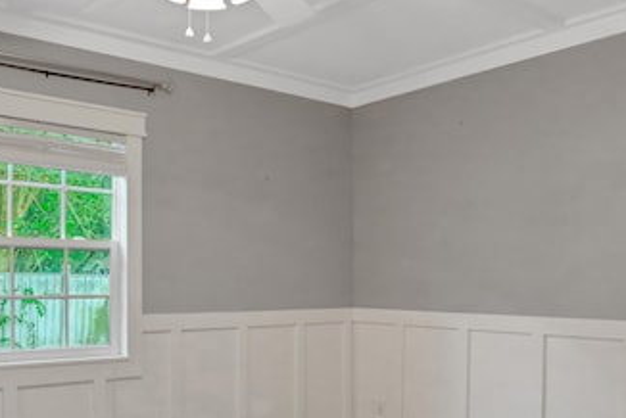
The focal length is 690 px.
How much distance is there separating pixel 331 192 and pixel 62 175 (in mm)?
1952

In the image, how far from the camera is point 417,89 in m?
4.71

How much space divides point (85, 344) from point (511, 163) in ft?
8.70

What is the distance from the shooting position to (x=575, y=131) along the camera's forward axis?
156 inches

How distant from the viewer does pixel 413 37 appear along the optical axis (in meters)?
4.03

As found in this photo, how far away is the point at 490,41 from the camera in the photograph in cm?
414

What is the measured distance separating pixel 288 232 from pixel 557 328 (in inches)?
68.3

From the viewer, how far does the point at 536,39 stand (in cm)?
409

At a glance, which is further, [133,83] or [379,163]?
[379,163]

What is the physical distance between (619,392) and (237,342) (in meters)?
2.11

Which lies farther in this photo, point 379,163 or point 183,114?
point 379,163

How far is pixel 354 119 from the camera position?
16.8ft

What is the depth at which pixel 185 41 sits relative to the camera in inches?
156

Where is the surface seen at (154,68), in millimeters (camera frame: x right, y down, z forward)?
(-928, -812, 4024)

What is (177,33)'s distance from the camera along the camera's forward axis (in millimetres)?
3843

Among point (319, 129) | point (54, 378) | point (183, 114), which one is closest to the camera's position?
point (54, 378)

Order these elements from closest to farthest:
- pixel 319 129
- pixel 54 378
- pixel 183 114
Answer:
pixel 54 378 → pixel 183 114 → pixel 319 129

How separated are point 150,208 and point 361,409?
2.12m

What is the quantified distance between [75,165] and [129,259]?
589 millimetres

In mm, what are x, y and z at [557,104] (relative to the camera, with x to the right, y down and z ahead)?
(1314, -553, 4033)

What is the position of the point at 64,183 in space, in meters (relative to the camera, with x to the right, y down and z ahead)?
(-1.36, -0.14, 3.66)

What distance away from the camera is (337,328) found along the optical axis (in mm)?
4841

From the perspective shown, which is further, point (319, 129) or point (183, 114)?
point (319, 129)
